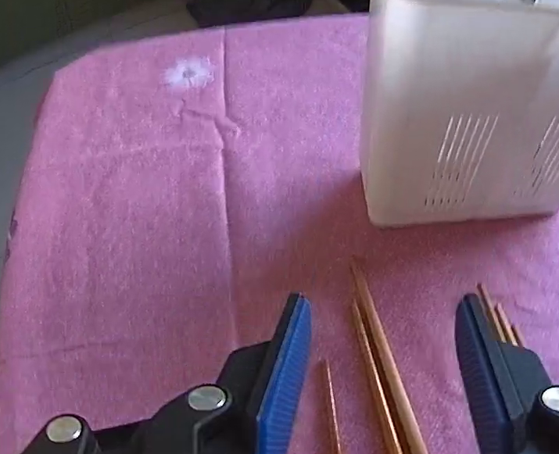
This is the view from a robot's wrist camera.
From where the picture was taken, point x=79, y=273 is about 280 millimetres away.
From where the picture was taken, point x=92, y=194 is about 311 millimetres away.
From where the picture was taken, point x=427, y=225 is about 281 millimetres away.
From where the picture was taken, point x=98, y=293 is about 272 millimetres away.
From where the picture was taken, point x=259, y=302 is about 263 millimetres away.
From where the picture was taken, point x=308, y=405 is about 230 millimetres away.
